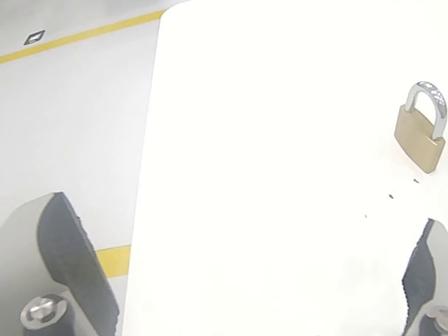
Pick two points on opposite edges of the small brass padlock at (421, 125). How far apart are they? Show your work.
Actual size ≈ 3.5 cm
Endpoints: (397, 120), (444, 131)
Size in pixels = √((444 − 397)² + (131 − 120)²) = 48 px
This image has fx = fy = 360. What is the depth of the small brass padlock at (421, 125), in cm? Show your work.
Distance = focal length × actual size ÷ size in pixels = 360 × 3.5 ÷ 48 = 26.2 cm
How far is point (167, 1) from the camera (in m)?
2.084
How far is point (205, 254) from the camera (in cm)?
27.0
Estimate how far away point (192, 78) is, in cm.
38.7
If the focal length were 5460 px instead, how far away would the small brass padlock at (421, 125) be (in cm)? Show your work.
Distance = focal length × actual size ÷ size in pixels = 5460 × 3.5 ÷ 48 = 398.1 cm
